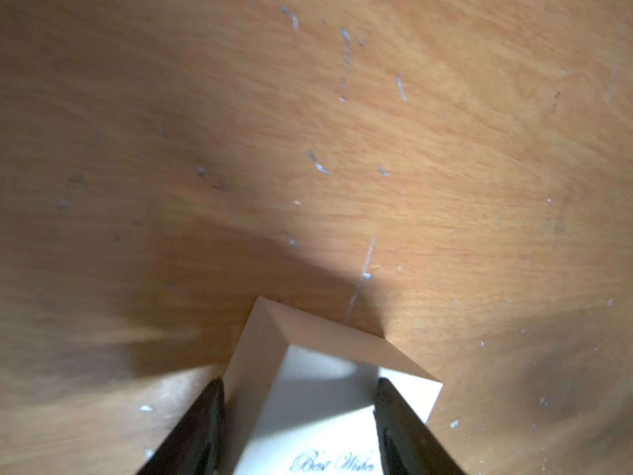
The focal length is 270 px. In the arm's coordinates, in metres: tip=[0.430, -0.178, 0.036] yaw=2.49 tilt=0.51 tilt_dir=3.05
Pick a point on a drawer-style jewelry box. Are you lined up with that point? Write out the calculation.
Drawer-style jewelry box: at (316, 411)
Where the gripper would land: (288, 388)
Gap right in the image ≈ 0.004 m
Gap up in the image ≈ -0.001 m
Image right, in the arm's axes = (cos(yaw), sin(yaw)) = (cos(2.49), sin(2.49)) = (-0.795, 0.606)
Image up, in the arm's axes = (-sin(yaw), cos(yaw)) = (-0.606, -0.795)
Move = gap right × image right + gap up × image up = 0.004 × (-0.795, 0.606) + (-0.001) × (-0.606, -0.795) = (-0.003, 0.003) m
Goal = tip + move = (0.430, -0.178) + (-0.003, 0.003) = (0.427, -0.175) m
Length of the move = √((-0.003)² + 0.003²) = 0.004 m
Lined up (within 0.02 m)? 0.004 < 0.02, so yes
